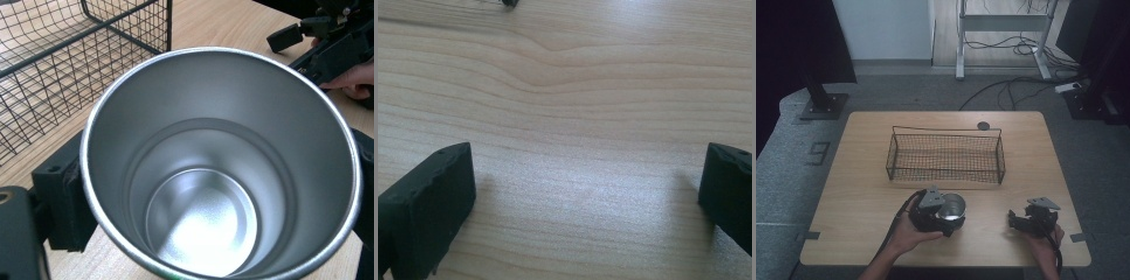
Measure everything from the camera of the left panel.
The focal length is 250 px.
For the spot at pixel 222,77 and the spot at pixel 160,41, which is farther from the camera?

spot at pixel 160,41

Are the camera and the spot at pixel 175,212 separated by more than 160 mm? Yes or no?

No

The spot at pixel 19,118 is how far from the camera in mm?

239

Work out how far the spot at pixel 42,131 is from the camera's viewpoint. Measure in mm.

232

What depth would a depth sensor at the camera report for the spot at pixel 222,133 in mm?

112

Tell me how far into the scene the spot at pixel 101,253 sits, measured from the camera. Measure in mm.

179

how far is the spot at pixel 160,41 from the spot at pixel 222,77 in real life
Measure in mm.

257

